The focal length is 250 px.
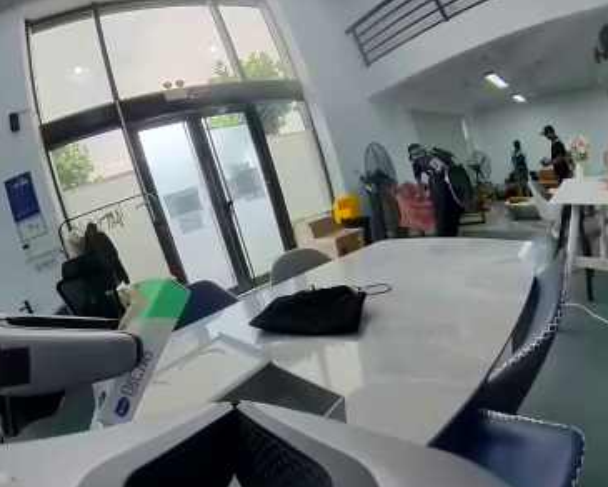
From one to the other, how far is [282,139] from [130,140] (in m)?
1.964

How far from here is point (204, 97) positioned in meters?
2.769

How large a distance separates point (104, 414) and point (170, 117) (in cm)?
328.7

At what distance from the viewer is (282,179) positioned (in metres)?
3.434

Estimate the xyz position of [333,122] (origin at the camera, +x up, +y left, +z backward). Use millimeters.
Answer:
(1696, -463, -3549)

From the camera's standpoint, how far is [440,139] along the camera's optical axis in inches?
187.04

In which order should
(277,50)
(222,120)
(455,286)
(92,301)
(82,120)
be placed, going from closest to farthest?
(455,286) < (92,301) < (82,120) < (222,120) < (277,50)

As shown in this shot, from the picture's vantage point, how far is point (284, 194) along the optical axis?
3.439 metres

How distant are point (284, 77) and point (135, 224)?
9.698 feet

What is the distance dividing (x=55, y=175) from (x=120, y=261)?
122.2 centimetres

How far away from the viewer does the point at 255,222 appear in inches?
126.48

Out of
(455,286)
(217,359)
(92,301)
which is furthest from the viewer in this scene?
(92,301)

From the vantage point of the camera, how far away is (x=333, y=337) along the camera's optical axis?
467mm

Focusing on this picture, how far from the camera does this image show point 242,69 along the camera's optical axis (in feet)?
10.292

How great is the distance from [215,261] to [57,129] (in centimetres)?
240.9

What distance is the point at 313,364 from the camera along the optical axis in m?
0.397

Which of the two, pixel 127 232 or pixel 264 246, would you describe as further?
pixel 264 246

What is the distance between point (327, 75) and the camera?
11.550 feet

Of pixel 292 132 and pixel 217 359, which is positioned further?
pixel 292 132

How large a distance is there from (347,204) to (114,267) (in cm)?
293.6

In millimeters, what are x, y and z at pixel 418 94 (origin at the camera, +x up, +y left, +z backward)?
(2642, -2115, -4281)

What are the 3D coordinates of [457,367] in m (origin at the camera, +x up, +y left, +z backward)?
(-0.161, -0.221, -0.315)

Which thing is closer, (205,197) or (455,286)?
(455,286)
